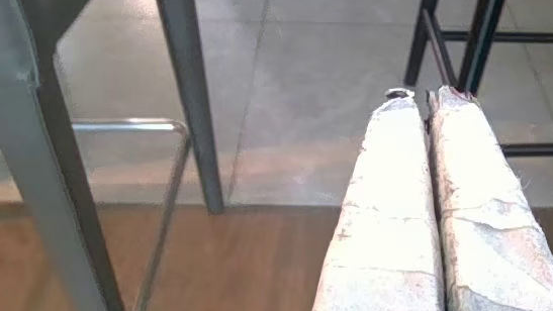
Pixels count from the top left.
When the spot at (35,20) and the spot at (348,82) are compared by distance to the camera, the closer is the spot at (35,20).
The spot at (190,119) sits 93.8 centimeters from the camera.
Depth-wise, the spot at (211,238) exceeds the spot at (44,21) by 60.0 centimeters.
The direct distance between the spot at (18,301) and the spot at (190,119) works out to 35.3 centimeters.
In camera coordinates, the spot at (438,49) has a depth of 108.5 centimeters.
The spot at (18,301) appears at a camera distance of 98.0 centimeters.
